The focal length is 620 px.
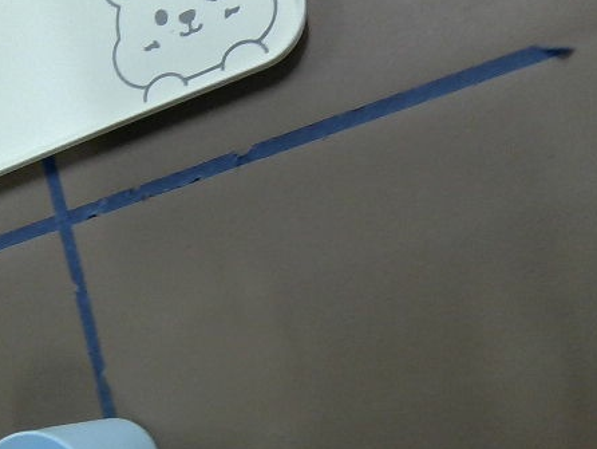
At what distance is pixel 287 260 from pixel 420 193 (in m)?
0.09

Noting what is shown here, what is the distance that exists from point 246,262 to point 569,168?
0.603 feet

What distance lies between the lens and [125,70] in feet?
1.30

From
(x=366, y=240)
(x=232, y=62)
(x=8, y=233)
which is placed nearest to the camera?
(x=366, y=240)

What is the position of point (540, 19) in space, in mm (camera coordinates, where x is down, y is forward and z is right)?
(-108, 335, 128)

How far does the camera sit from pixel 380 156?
0.35 meters

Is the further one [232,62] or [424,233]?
[232,62]

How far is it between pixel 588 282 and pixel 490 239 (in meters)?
0.05

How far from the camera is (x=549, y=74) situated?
331 millimetres

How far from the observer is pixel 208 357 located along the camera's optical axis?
368 millimetres

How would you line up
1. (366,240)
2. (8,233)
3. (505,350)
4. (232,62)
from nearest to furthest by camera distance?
(505,350) → (366,240) → (232,62) → (8,233)

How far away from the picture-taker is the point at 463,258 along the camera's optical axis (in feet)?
1.10

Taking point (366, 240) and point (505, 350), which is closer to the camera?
point (505, 350)

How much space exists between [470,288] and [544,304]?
3.8 cm

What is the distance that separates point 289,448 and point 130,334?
121 mm

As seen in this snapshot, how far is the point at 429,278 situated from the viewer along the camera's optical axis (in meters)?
0.34

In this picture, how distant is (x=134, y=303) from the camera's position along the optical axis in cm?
38.4

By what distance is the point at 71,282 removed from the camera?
0.40 meters

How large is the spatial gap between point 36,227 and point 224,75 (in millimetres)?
161

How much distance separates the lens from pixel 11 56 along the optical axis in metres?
0.42

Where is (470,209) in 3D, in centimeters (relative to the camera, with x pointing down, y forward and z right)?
(-0.8, 33.6, 9.3)

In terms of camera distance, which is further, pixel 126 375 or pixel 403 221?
pixel 126 375

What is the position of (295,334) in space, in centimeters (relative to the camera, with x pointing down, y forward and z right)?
(6.4, 35.6, -0.2)
